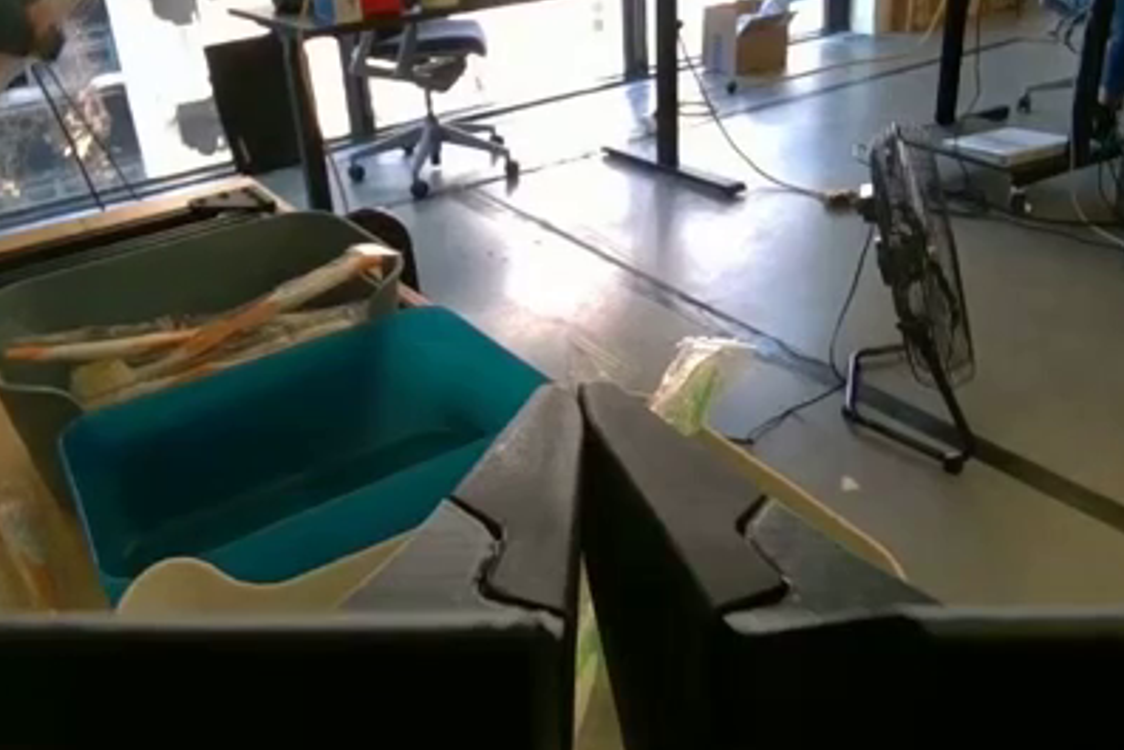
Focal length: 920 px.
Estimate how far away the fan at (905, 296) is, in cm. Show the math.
Real span ≈ 62.4 cm
Edge pixels: (901, 134), (910, 445)
Span in pixels = √((910 − 901)² + (445 − 134)²) = 311 px
Distance from the camera = focal length × real span / span in pixels = 920 × 62.4 / 311 = 184.6 cm
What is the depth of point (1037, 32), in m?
3.998
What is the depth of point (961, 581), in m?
1.467
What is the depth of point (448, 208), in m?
3.274
